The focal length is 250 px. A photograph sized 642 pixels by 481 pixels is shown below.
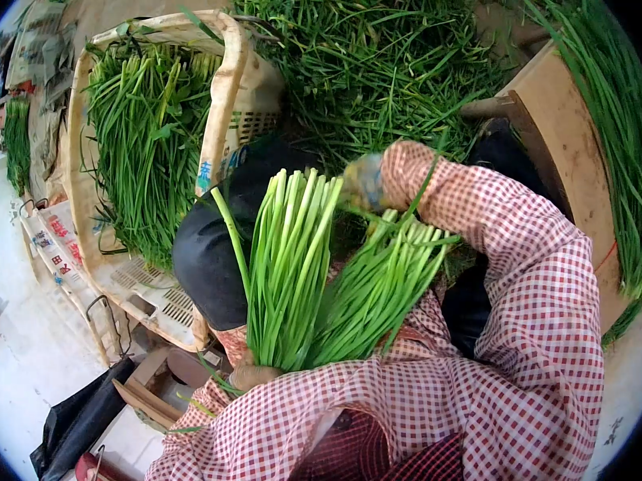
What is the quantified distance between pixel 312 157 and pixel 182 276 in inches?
15.07

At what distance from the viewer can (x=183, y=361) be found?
67.4 cm

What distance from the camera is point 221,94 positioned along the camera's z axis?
0.24 metres

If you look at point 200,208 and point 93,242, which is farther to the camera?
point 93,242

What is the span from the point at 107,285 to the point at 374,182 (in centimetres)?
78.3

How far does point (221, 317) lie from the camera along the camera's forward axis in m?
0.27

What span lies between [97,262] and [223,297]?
0.62 meters

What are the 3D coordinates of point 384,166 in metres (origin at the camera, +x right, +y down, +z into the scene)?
(0.075, -0.086, 0.274)

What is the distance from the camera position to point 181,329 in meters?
0.53

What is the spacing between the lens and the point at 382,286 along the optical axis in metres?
0.26

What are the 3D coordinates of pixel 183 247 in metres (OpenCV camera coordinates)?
(-0.147, 0.008, 0.235)

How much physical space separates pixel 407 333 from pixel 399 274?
0.262 feet

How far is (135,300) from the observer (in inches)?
34.55

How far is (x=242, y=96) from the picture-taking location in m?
0.32

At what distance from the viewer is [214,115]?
0.26 metres

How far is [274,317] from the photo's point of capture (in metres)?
0.23

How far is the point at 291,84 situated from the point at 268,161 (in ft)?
0.72

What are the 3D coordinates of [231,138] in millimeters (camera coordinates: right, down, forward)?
(-139, -160, 344)

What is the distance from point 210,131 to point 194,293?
0.659 feet
